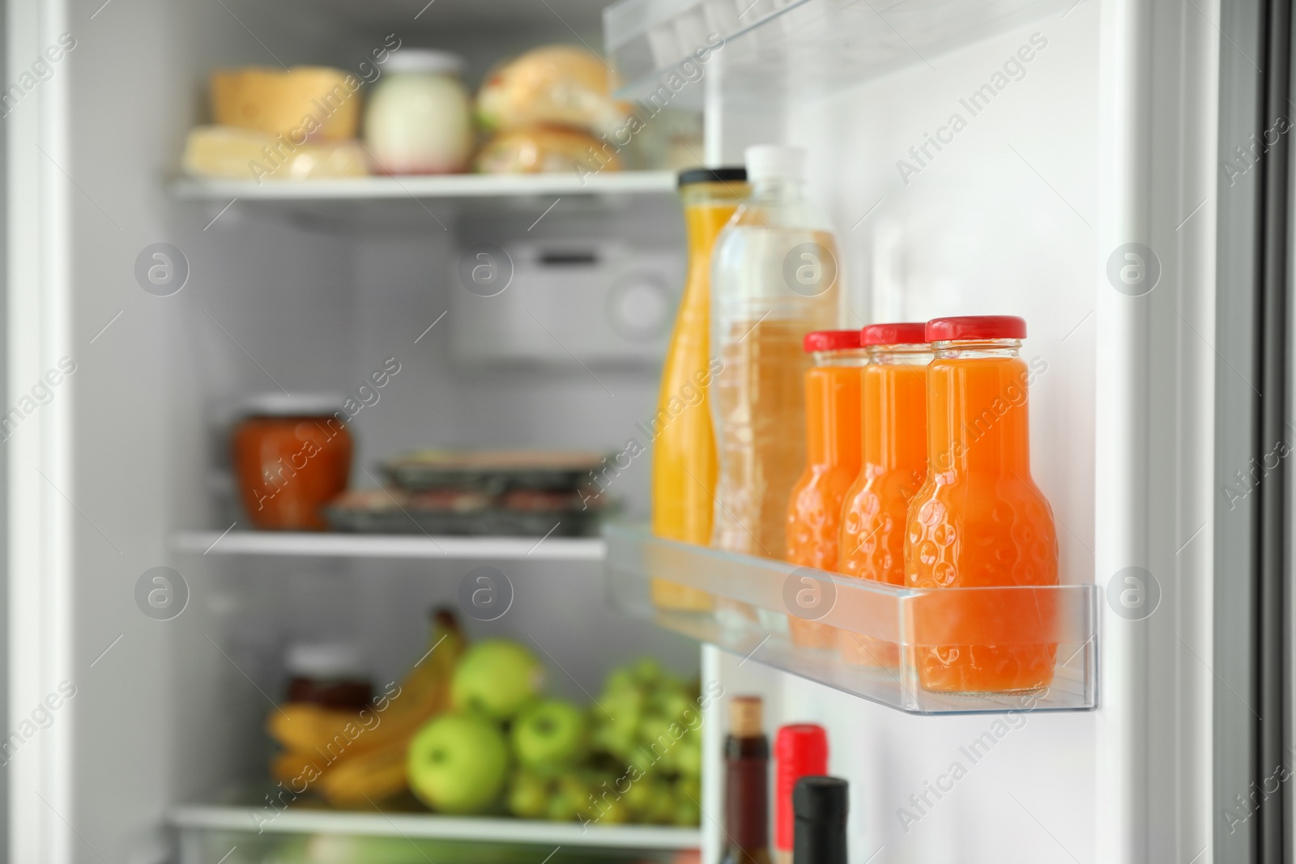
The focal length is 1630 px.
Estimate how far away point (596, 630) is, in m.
1.49
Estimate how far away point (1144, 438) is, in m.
0.71
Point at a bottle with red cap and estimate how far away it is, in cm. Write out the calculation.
Position in the image: (982, 514)
Edge pixels: (975, 317), (988, 691)
Span in the image = √((988 - 975)² + (691 - 317)²) = 374 px
Physical span ≈ 16.7 cm
Distance = focal length · physical span / span in the image = 1630 · 16.7 / 374 = 72.8 cm
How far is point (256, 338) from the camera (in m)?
1.39
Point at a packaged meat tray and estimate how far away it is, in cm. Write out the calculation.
Position in the image: (466, 514)
Edge pixels: (324, 512), (604, 514)
Span in the image = √((604 - 324)² + (514 - 512)²) = 280 px
Physical span ≈ 21.9 cm
Distance = focal length · physical span / span in the image = 1630 · 21.9 / 280 = 127.5 cm
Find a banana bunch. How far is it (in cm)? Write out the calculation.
Position in the image: (367, 732)
Edge pixels: (289, 786), (466, 641)
Span in the image = √((466 - 289)² + (786 - 641)²) = 229 px
Physical span ≈ 18.8 cm
Distance = focal length · physical span / span in the image = 1630 · 18.8 / 229 = 133.8 cm
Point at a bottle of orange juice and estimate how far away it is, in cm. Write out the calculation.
Position in the image: (690, 382)
Edge pixels: (674, 608), (709, 168)
Span in the image = √((709 - 674)² + (608 - 168)²) = 441 px
Physical span ≈ 25.3 cm
Distance = focal length · physical span / span in the image = 1630 · 25.3 / 441 = 93.5 cm
